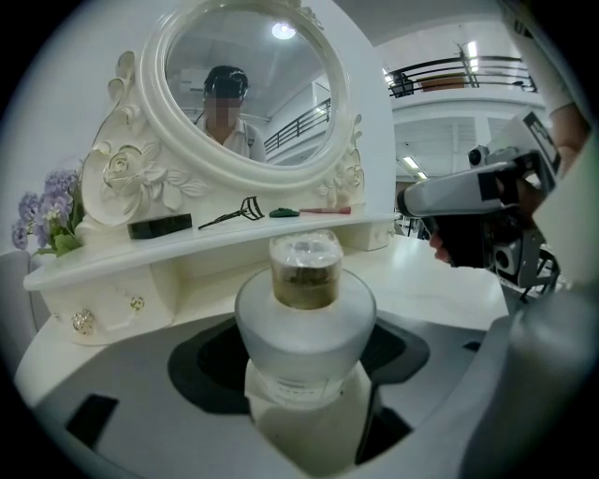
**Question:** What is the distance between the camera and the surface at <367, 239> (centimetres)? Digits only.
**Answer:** 32.4

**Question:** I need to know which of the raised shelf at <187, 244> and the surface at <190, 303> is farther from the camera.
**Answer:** surface at <190, 303>

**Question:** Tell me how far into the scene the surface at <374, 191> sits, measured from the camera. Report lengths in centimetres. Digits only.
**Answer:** 52.7

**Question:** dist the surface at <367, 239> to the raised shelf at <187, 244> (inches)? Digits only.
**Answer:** 13.4

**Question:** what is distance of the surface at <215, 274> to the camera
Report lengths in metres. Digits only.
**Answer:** 0.212

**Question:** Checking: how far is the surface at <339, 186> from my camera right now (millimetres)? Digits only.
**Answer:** 363

